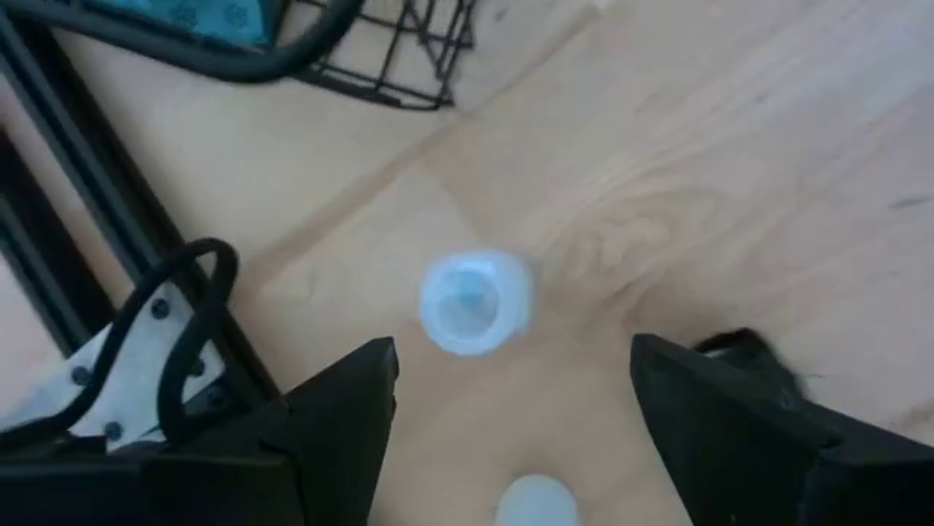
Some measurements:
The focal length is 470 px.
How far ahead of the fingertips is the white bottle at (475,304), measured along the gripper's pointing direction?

Roughly 0.041 m

